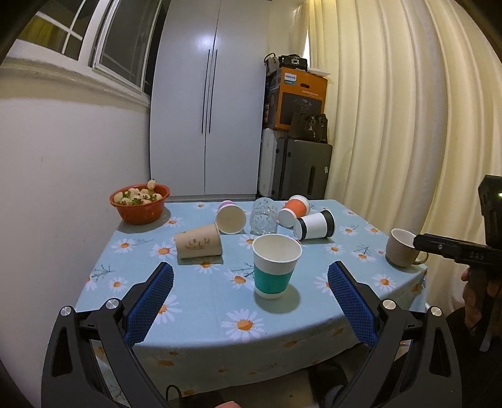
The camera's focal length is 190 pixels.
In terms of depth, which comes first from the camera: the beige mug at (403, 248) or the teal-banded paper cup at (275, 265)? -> teal-banded paper cup
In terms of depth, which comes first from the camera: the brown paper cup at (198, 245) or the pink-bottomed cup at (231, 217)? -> brown paper cup
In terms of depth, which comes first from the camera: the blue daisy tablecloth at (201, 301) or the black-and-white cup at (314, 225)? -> blue daisy tablecloth
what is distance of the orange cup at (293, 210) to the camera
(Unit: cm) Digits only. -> 52.0
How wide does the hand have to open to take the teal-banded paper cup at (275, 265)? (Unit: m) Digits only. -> 0.061
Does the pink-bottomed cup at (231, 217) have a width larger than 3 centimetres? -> Yes
